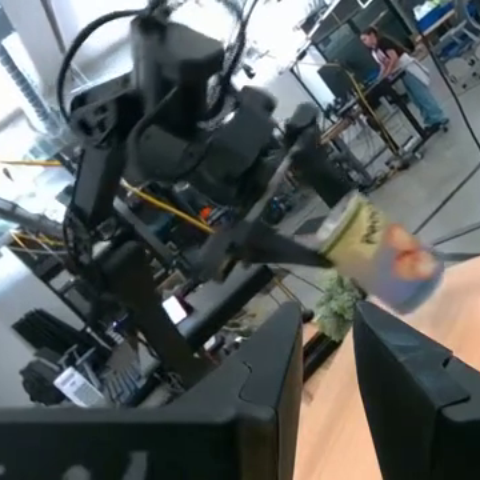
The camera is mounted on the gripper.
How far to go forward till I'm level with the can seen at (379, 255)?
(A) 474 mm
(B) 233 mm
B
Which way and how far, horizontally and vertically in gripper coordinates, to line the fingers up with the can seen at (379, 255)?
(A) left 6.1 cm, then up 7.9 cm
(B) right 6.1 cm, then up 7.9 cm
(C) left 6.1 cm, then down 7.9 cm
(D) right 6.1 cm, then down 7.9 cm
D
